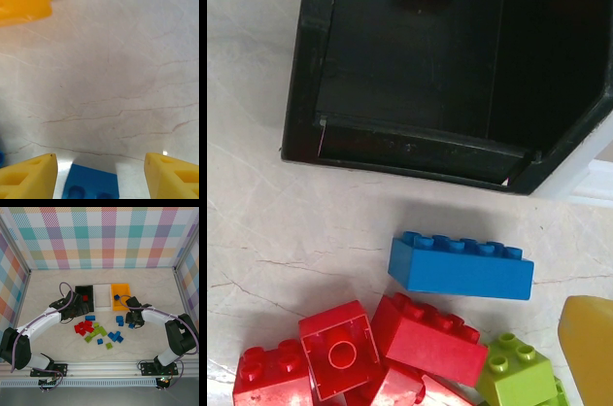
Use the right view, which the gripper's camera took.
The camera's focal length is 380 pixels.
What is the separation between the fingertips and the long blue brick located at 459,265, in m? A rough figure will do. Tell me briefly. About 0.09 metres straight-line.
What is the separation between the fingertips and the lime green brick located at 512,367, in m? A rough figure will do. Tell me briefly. About 0.13 metres straight-line.
